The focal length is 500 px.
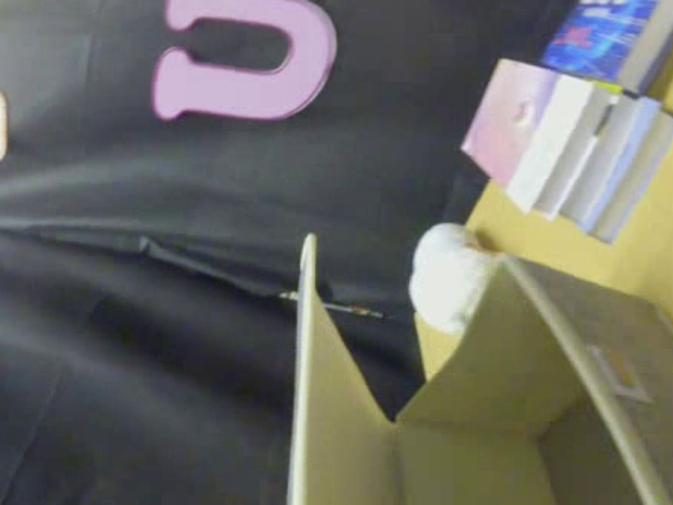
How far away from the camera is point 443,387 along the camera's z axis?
1.214 ft

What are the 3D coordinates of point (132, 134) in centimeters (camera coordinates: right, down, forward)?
(-40.1, -29.5, 93.6)

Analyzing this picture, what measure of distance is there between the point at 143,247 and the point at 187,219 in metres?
0.125

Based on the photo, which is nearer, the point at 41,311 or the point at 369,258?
the point at 41,311

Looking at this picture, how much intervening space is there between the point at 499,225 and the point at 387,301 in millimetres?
424

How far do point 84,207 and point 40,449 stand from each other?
0.656 metres

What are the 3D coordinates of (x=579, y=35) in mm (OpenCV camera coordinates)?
(290, -317, 494)

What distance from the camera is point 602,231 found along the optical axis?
1.500 feet

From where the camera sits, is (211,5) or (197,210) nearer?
(211,5)

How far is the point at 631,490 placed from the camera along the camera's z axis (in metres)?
0.287

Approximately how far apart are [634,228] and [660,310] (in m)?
0.113

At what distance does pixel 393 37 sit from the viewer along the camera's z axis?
2.636 ft

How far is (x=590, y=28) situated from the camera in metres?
0.474

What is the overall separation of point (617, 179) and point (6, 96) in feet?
3.714

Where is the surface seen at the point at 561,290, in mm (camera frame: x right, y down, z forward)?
(138, 20, 283)

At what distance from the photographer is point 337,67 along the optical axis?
33.21 inches

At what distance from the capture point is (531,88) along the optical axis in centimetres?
53.5

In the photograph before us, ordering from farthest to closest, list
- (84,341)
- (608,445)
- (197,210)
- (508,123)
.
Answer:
(197,210) > (84,341) > (508,123) > (608,445)

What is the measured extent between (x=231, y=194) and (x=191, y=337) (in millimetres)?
342

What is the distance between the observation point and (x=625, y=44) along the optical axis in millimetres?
397

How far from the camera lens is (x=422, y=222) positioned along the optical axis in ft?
3.261

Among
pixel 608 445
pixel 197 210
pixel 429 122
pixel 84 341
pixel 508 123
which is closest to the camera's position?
pixel 608 445

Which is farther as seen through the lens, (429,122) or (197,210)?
(197,210)
